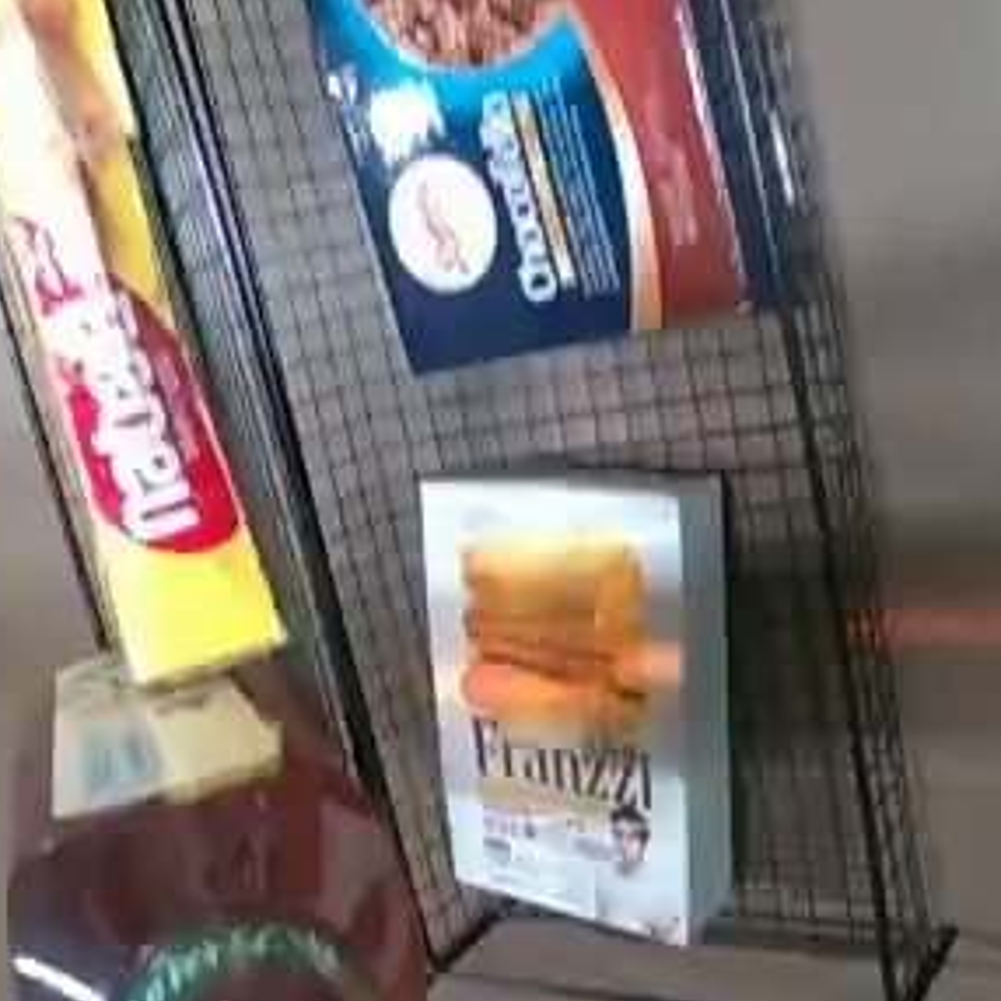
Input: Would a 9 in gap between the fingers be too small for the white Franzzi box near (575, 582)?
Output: No.
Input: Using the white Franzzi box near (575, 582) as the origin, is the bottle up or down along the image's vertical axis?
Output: Down.
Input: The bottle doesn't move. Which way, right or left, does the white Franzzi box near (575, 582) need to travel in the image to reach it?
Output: Left.
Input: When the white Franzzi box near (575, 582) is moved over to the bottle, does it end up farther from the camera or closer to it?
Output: Closer.
